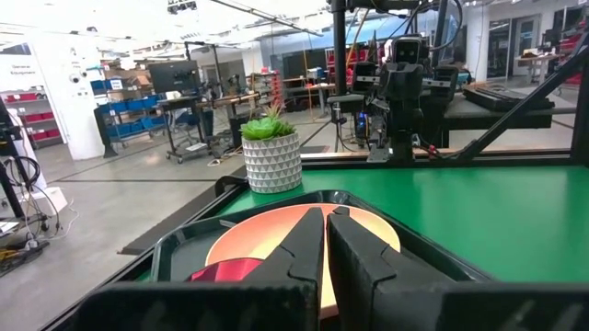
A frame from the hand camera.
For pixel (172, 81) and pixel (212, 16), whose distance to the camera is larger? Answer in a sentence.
Of pixel (172, 81) and pixel (212, 16), the one with the larger depth is pixel (212, 16).
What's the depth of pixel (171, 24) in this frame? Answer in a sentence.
The camera's distance to pixel (171, 24) comes out to 5.6 m.
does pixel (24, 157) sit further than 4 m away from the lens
No.
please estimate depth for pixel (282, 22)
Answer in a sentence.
Seen from the camera, pixel (282, 22) lies at a depth of 5.6 m.
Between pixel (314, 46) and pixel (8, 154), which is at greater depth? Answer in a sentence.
Of pixel (314, 46) and pixel (8, 154), the one with the larger depth is pixel (314, 46).
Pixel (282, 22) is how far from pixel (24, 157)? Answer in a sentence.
The 3D distance between pixel (24, 157) and pixel (282, 22) comes to 4.5 m.
